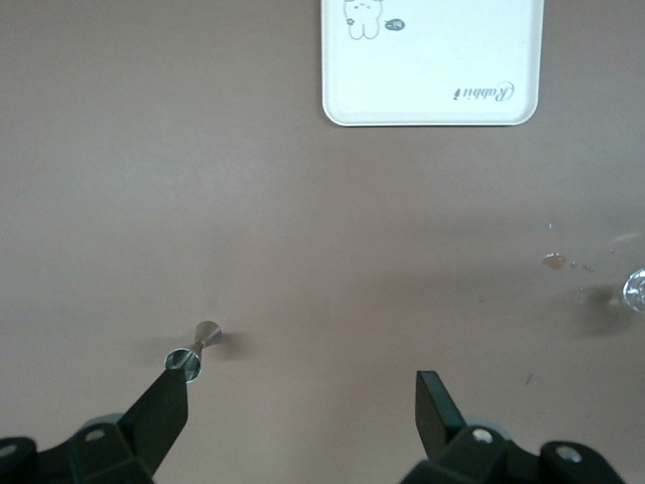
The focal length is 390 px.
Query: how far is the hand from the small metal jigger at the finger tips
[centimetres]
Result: 38.6cm
